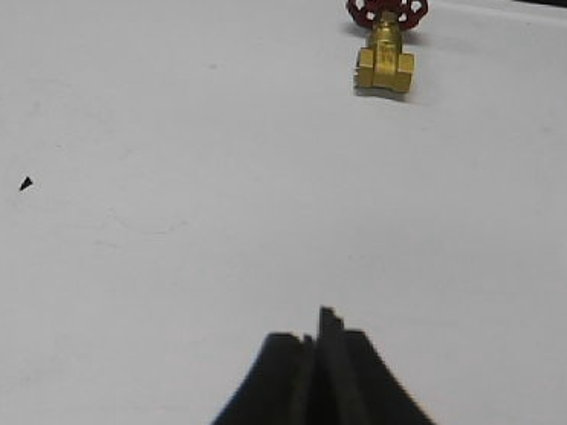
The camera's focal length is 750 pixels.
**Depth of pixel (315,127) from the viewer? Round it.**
0.45 meters.

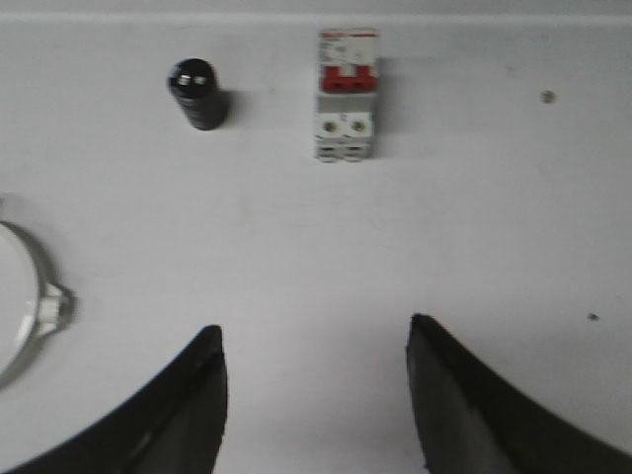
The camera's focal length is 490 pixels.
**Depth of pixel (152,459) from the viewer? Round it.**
0.07 meters.

